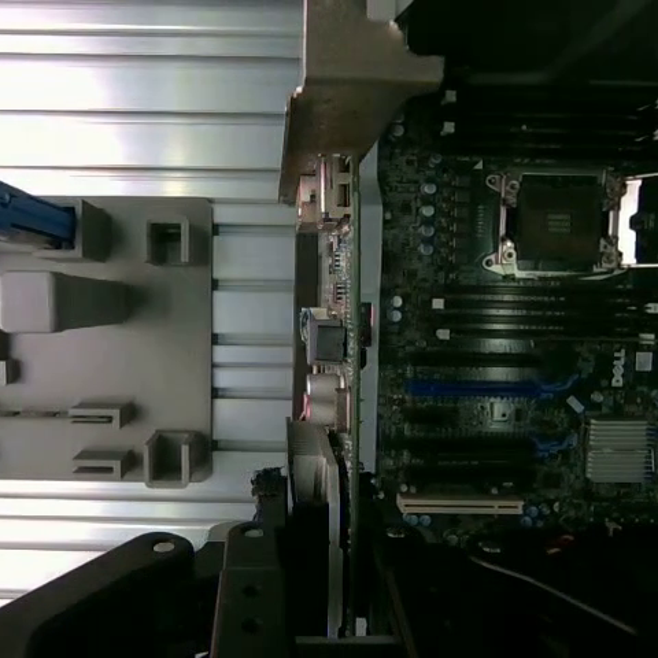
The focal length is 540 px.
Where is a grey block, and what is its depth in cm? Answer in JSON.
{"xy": [40, 302], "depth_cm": 25.0}
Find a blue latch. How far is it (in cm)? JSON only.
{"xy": [6, 206], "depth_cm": 26.5}
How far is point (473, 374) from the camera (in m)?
0.378
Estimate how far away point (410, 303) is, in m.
0.376
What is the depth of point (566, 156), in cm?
36.7
